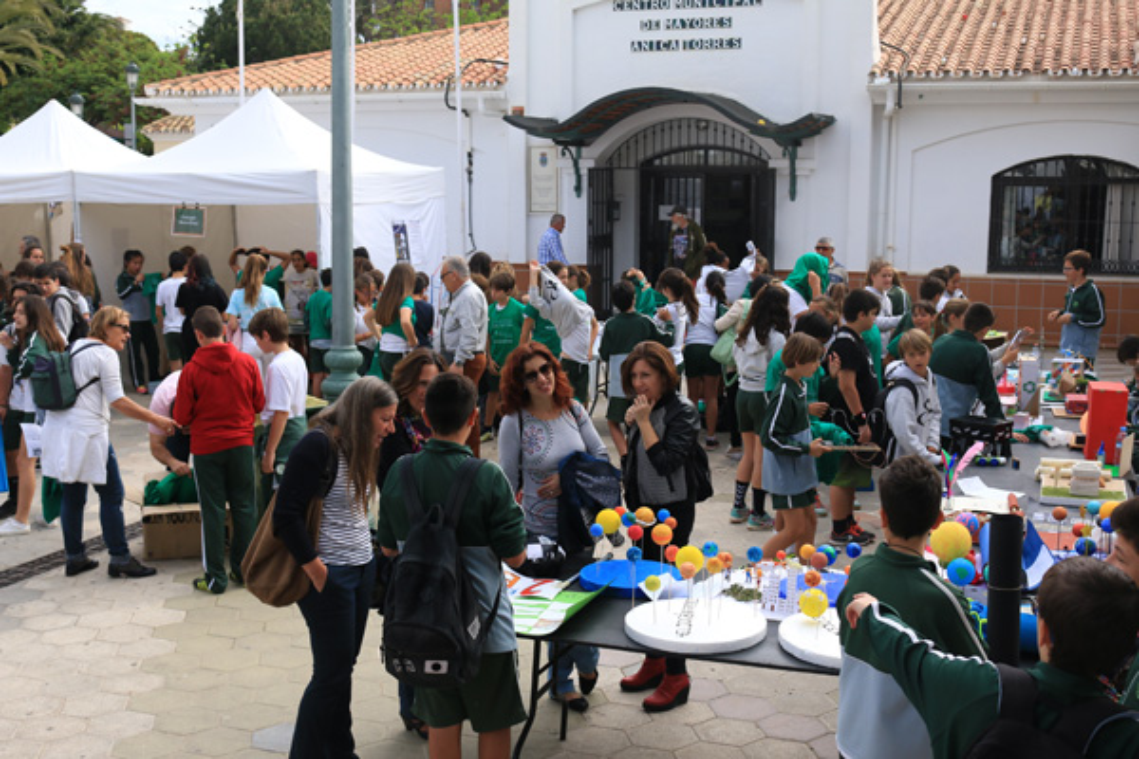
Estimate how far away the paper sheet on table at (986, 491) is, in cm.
611.3
